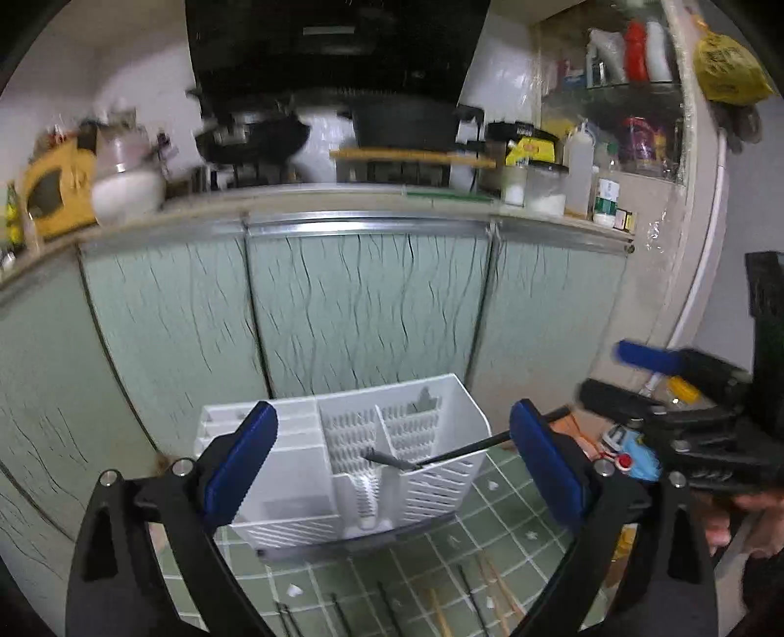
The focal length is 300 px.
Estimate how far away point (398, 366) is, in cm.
64.2
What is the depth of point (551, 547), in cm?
26.6
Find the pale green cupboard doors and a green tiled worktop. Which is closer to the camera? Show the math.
Pale green cupboard doors: pixel (362, 304), depth ≈ 56.3 cm
Green tiled worktop: pixel (509, 528), depth ≈ 30.1 cm
Compare the depths: 30.1 < 56.3
Closer to the camera: green tiled worktop
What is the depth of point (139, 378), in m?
0.550
